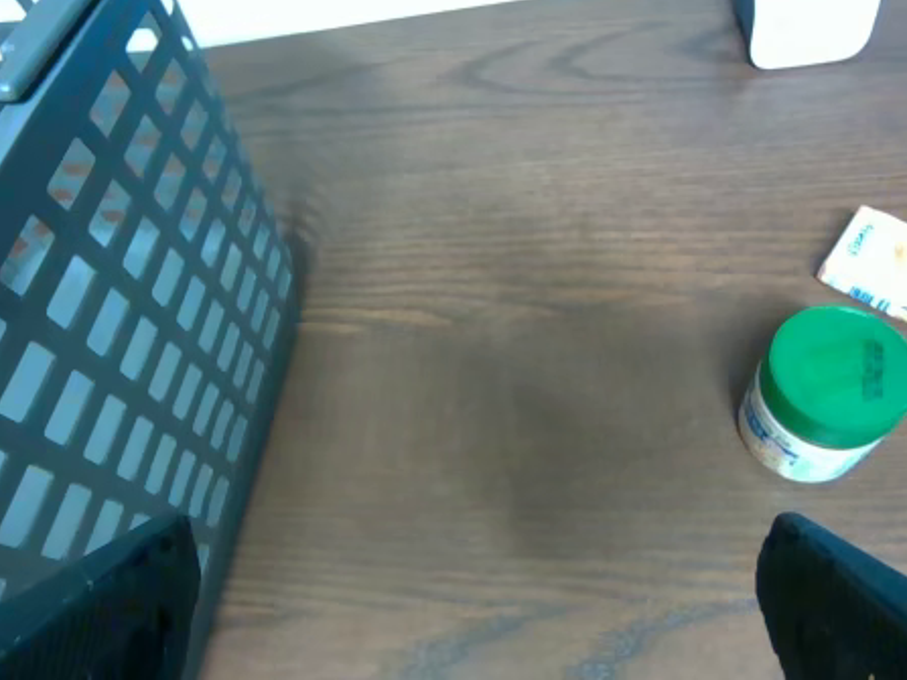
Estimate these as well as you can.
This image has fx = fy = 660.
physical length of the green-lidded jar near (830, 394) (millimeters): 96
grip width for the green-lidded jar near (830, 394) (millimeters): 64
